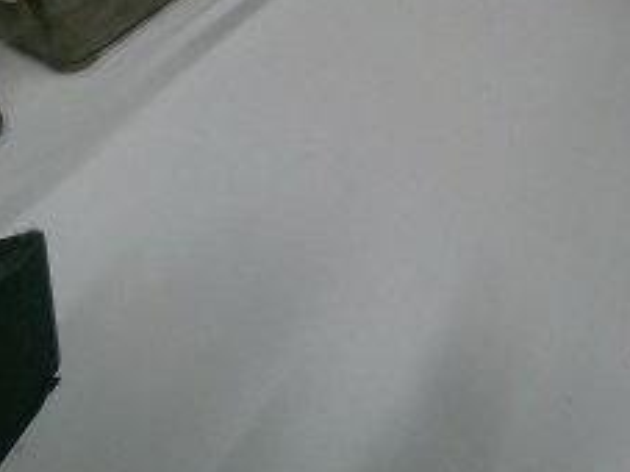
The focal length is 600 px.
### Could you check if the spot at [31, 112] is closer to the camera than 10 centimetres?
No.

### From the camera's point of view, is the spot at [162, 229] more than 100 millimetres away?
Yes.

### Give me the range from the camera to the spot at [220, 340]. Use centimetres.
15.2 centimetres.

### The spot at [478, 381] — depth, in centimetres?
14.9 centimetres.

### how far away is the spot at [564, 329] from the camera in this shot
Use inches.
6.3 inches.

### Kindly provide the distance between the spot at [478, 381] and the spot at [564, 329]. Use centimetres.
3.0 centimetres.

